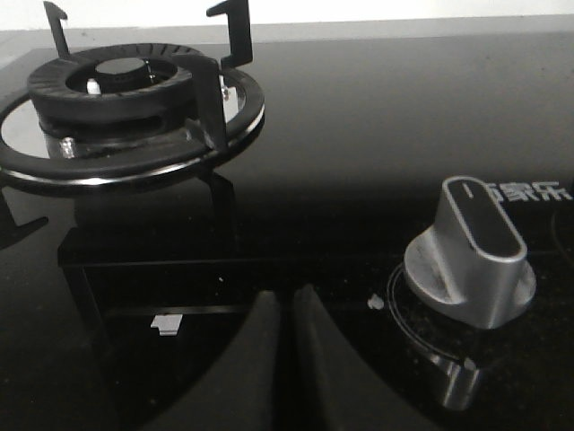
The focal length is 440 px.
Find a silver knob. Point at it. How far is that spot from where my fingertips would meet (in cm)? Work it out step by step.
Where the fingertips would meet: pixel (285, 323), depth: about 11.6 cm
Silver knob: pixel (467, 268), depth: about 13.8 cm
Ahead = object depth - fingertip depth = 13.8 - 11.6 = 2.2 cm
Right of the fingertips: about 5.6 cm
Down from the fingertips: about -1.1 cm
Total distance = sqrt(ahead^2 + right^2 + down^2) = sqrt(2.2^2 + 5.6^2 + (-1.1)^2) = 6.1 cm
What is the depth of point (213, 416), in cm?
6.3
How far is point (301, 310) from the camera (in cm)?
10.0
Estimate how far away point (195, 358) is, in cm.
15.2
